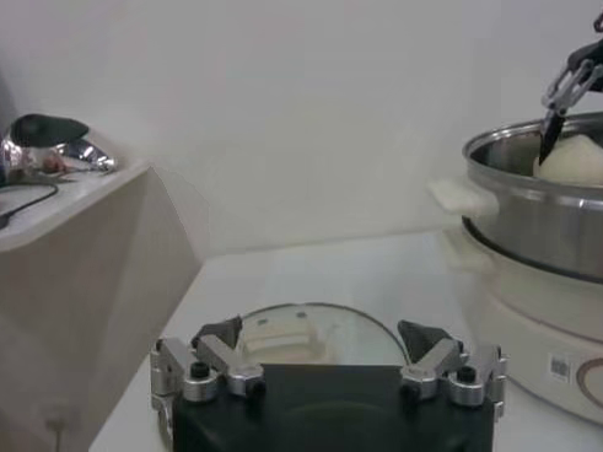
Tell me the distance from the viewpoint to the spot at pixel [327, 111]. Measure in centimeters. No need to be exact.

About 70cm

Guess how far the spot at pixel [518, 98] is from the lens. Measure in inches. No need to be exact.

About 26in

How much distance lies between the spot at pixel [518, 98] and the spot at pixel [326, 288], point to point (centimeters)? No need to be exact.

About 44cm

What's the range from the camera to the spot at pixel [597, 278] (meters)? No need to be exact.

About 0.28m

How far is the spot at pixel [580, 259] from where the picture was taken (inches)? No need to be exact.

About 11in

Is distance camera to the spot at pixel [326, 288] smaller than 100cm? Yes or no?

Yes

